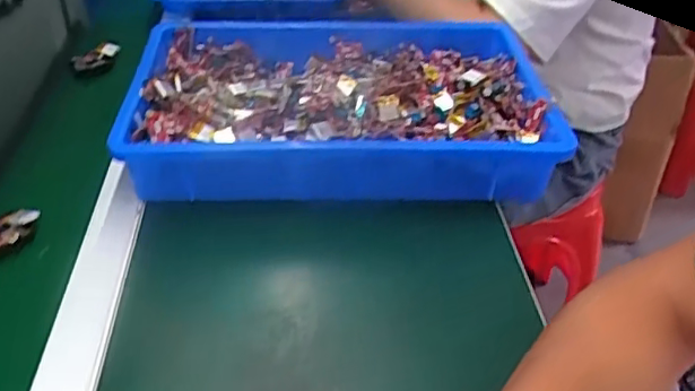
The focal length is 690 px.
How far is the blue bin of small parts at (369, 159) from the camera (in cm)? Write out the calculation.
Edge pixels: (108, 135), (575, 135)
True size ~ 44.1 cm
Apparent size = 575 - 108 = 467 px
Depth = focal length * true size / apparent size = 690 * 44.1 / 467 = 65.2 cm
